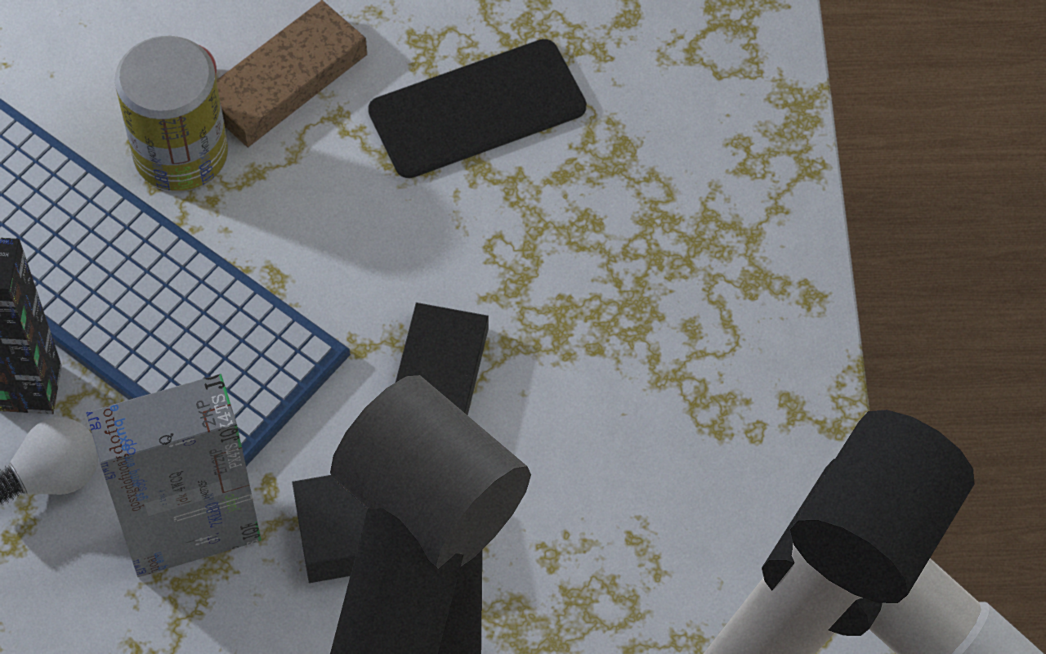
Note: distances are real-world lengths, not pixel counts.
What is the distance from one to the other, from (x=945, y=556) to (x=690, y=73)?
70.5 cm

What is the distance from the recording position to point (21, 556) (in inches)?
69.72

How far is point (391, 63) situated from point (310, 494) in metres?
0.398

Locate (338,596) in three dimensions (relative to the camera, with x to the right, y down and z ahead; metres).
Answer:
(-0.130, 0.191, 1.758)

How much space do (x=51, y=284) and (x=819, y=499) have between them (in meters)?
0.877

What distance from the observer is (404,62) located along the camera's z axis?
1.978 metres

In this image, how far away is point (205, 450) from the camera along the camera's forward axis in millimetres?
1630

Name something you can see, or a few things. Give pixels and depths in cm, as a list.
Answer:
- box [288, 72]: 194.3 cm

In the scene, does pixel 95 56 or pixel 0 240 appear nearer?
pixel 0 240

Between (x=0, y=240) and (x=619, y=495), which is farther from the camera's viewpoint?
(x=619, y=495)

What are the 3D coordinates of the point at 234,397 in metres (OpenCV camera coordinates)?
(-0.211, 0.052, 1.817)

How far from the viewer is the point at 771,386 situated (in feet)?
6.039

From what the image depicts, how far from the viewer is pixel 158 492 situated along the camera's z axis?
65.36 inches

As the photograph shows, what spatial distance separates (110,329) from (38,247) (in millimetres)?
92

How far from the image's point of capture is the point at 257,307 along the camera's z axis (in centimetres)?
185.0

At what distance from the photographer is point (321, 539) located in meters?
1.741

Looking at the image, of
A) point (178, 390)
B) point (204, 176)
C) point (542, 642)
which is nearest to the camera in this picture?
point (178, 390)

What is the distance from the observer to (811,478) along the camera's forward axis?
180.5 centimetres
